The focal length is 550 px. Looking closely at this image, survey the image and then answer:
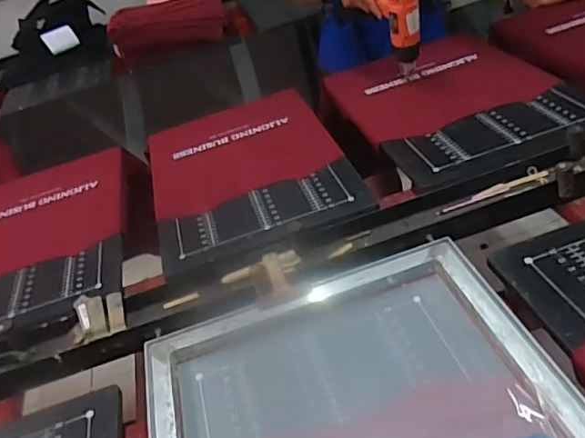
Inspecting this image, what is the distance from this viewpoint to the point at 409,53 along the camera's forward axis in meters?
1.270

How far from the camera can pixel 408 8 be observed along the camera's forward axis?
1.160m

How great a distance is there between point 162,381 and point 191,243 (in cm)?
31.3

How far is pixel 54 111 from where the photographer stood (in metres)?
2.324

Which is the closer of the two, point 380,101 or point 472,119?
point 472,119

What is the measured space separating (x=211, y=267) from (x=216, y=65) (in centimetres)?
170.3

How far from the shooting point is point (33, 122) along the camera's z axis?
231.0 centimetres

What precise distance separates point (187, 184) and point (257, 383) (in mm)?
558

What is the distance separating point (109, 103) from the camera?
93.32 inches

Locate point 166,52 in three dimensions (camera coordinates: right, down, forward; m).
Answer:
(-0.435, -0.577, 1.890)

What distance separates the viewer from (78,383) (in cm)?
86.8

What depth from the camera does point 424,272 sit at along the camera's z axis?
0.785m

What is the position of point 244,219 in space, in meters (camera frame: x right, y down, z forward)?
(-0.089, 0.001, 1.006)

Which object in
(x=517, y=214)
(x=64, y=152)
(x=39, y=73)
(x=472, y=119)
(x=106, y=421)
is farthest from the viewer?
(x=64, y=152)

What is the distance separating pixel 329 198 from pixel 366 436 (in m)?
0.459

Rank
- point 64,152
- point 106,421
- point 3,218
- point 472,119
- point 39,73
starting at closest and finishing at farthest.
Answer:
point 106,421, point 472,119, point 3,218, point 39,73, point 64,152

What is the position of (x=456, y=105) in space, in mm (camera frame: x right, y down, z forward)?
(338, -234, 1159)

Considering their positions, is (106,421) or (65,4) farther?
(65,4)

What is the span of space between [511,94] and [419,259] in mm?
528

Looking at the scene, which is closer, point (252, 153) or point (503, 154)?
point (503, 154)

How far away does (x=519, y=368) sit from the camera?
630mm

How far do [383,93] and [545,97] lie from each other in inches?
13.41

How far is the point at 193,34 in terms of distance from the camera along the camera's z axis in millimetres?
1881
